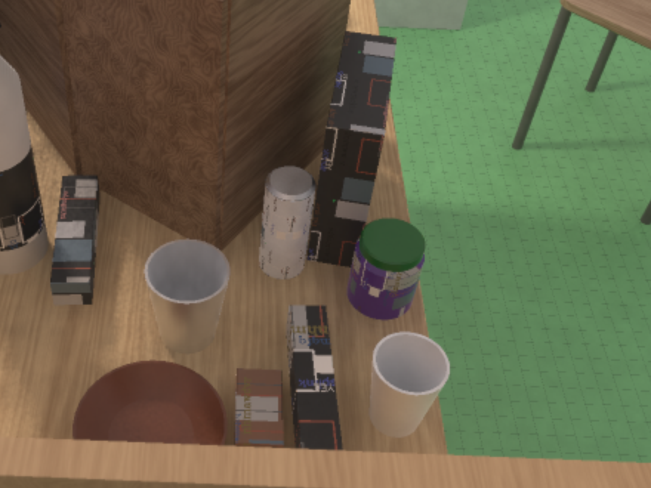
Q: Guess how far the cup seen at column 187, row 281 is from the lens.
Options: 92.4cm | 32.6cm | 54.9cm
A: 92.4cm
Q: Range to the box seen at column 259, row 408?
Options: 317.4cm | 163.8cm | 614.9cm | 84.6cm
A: 84.6cm
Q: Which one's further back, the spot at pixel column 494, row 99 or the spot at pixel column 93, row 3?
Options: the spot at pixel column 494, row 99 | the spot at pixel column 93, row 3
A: the spot at pixel column 494, row 99
